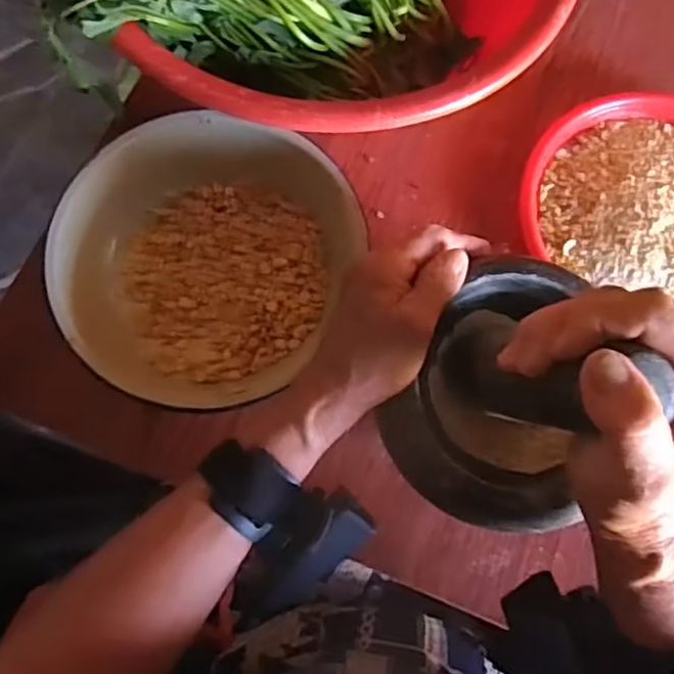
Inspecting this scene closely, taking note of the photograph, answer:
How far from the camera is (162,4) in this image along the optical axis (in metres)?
0.392

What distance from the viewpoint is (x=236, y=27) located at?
0.418m

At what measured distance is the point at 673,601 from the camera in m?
0.301

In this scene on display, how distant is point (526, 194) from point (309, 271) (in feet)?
0.553

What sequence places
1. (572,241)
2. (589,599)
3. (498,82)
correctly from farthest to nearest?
(572,241) → (498,82) → (589,599)

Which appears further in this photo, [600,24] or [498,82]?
[600,24]

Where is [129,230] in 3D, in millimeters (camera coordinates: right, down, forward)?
(-139, -74, 457)

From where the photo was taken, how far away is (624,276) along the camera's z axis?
1.549 feet

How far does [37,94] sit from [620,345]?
3.102ft

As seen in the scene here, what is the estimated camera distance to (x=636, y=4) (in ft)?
1.781

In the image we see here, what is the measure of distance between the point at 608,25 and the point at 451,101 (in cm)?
24.8

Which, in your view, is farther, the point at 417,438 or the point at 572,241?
the point at 572,241

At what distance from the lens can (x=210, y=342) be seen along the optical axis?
45.2cm

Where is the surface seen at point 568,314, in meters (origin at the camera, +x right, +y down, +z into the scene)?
(0.094, -0.011, 0.278)

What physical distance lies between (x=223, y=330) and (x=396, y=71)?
216mm

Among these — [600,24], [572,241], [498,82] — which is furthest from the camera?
[600,24]

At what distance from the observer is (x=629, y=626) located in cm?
31.3

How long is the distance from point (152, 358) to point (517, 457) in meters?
0.231

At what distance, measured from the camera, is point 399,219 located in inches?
19.49

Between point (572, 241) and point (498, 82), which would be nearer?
point (498, 82)

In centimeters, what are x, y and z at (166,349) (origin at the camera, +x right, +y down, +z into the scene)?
(-11.1, 0.5, 45.3)

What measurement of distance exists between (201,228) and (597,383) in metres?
0.305

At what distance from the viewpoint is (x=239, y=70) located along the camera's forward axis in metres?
0.424
